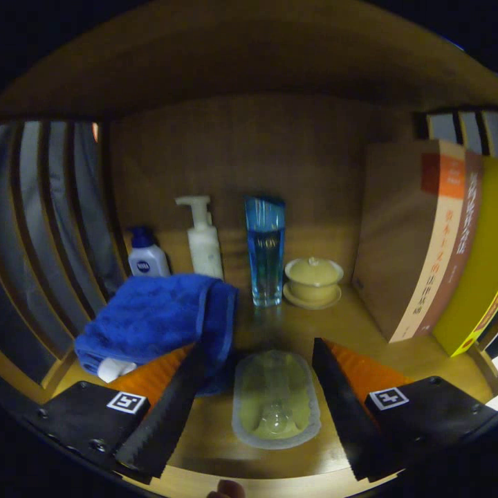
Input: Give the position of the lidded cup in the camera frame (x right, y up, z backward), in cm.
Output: (8.3, -3.6, -30.7)
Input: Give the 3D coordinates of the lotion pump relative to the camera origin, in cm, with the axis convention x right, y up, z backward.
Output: (-8.0, 3.3, -33.5)
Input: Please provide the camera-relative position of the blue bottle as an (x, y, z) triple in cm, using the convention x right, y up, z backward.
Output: (1.4, 1.1, -31.0)
